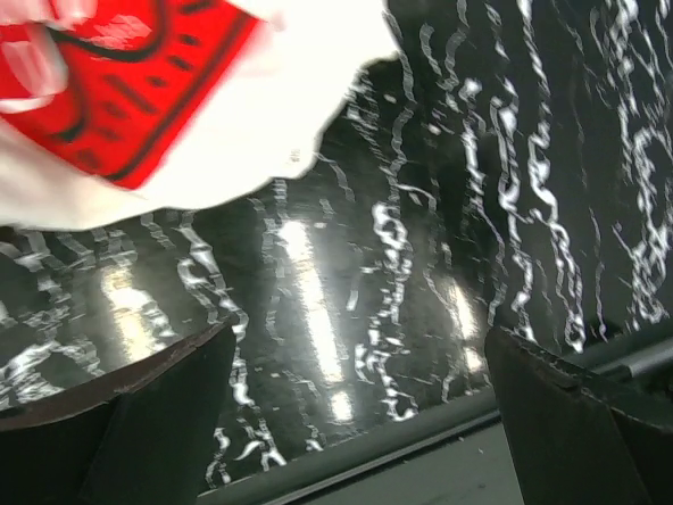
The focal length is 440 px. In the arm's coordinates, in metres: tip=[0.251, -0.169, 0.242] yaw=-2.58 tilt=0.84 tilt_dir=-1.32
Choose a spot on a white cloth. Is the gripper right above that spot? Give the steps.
White cloth: at (256, 131)
Going straight down, the gripper lands at: (271, 279)
Gap right in the image ≈ -0.013 m
Gap up in the image ≈ 0.116 m
Image right, in the arm's axes = (cos(yaw), sin(yaw)) = (cos(-2.58), sin(-2.58)) = (-0.846, -0.533)
Image up, in the arm's axes = (-sin(yaw), cos(yaw)) = (0.533, -0.846)
Move = gap right · image right + gap up · image up = -0.013 · (-0.846, -0.533) + 0.116 · (0.533, -0.846) = (0.073, -0.091) m
New position = tip + move = (0.251, -0.169) + (0.073, -0.091) = (0.324, -0.260) m
Distance to move = √(0.073² + (-0.091)²) = 0.117 m
Lined up (within 0.02 m)? 0.117 ≥ 0.02, so no
